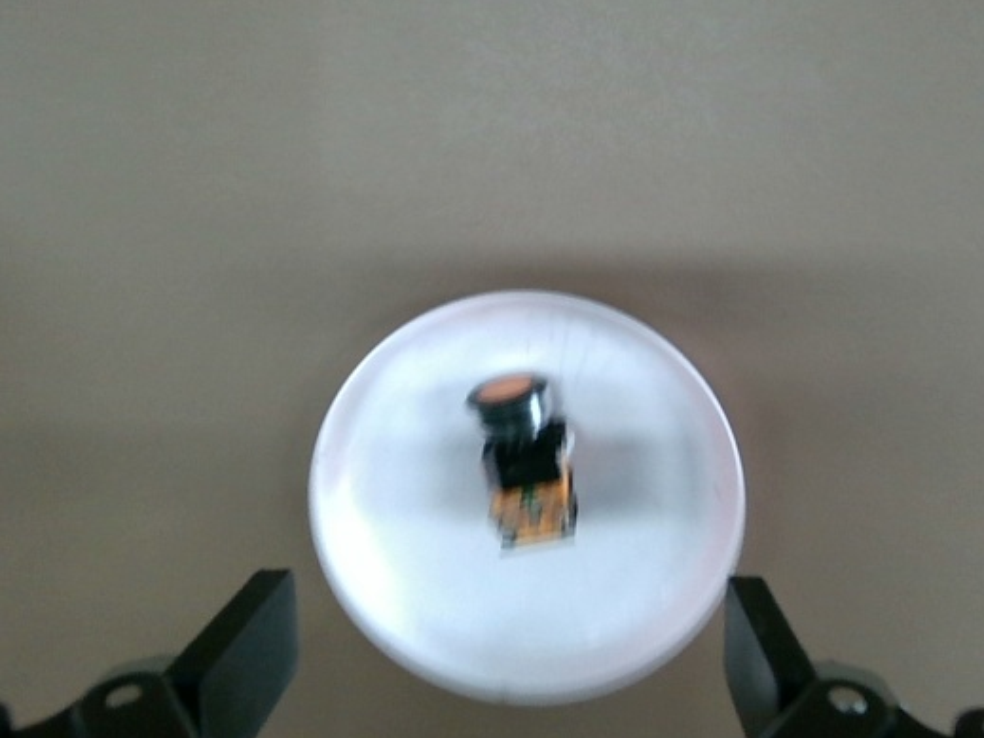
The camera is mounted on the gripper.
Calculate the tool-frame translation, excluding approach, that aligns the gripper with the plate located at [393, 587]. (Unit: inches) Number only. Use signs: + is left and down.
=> +2.6, +3.1
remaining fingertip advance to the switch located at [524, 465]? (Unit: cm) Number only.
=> 13.4
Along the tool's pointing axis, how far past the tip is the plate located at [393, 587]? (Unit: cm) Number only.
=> 16.5
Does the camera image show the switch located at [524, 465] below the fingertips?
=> no
